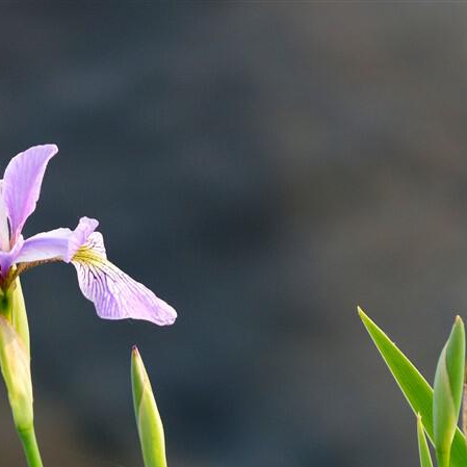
The bud sheath at (150,430) is at a depth of 35.4 cm.
The camera is separated from the drooping iris petal at (97,274) by 39.6 cm.
Between the green leaf at (458,449) and the bud sheath at (150,430), the distance is 10.2 cm.
The purple iris flower at (2,243) appears at a camera distance of 38.6 cm.
The range from the camera to the green leaf at (458,449) is 40.2 cm.
By my estimate, the surface at (128,296) is 38.2 cm from the camera.
